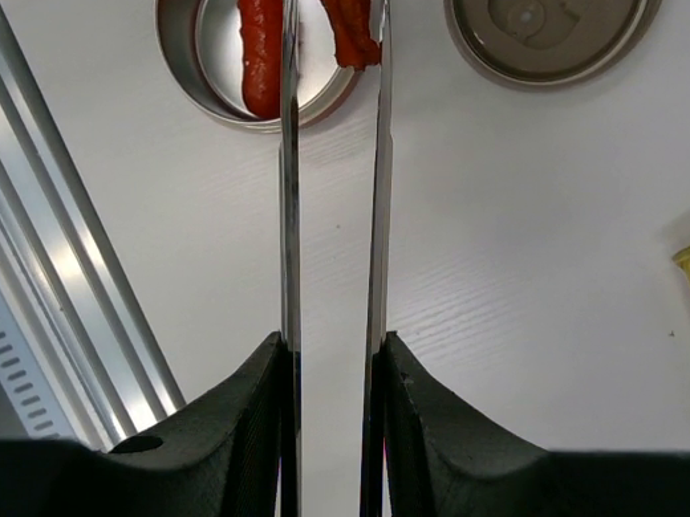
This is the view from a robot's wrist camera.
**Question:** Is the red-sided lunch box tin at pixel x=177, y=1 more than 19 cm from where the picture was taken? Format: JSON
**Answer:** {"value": true}

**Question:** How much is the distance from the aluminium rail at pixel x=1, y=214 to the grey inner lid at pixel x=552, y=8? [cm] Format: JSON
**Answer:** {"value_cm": 38.8}

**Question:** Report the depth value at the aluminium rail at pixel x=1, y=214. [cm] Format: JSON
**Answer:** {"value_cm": 37.2}

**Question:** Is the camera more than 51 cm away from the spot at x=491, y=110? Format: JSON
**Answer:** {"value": false}

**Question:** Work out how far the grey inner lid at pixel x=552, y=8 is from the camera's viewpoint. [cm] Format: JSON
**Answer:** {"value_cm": 29.4}

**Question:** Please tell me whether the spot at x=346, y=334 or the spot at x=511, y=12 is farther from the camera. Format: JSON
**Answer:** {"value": "spot at x=346, y=334"}

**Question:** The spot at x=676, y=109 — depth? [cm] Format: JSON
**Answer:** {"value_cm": 29.8}

